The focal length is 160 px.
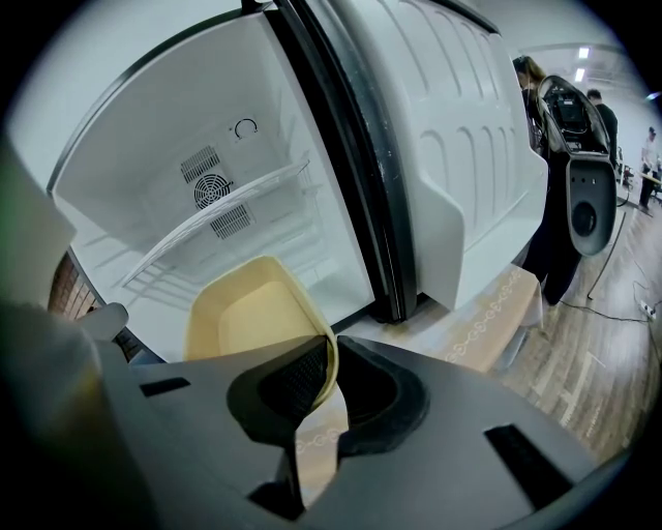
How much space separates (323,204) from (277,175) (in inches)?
2.80

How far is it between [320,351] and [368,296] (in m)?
0.158

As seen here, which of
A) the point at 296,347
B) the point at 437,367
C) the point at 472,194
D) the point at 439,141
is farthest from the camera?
the point at 472,194

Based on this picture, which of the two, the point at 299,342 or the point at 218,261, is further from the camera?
the point at 218,261

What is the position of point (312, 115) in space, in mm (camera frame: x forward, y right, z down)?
(120, -19, -143)

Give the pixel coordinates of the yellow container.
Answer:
(243, 312)

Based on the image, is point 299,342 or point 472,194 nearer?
point 299,342

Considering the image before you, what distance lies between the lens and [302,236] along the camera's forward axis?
38.0 cm

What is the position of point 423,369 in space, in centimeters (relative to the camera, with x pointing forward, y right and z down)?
(5.8, 4.2, 5.0)

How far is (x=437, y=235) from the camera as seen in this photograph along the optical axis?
0.420ft

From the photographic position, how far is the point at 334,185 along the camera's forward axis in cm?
15.7

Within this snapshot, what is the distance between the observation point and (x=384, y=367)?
63 mm

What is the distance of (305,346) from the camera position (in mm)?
89

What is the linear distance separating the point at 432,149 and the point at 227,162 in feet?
1.194

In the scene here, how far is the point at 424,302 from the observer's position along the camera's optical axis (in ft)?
0.651

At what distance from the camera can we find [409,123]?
100 mm

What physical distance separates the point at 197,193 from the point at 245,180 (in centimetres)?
11.3

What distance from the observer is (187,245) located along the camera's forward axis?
0.971 feet
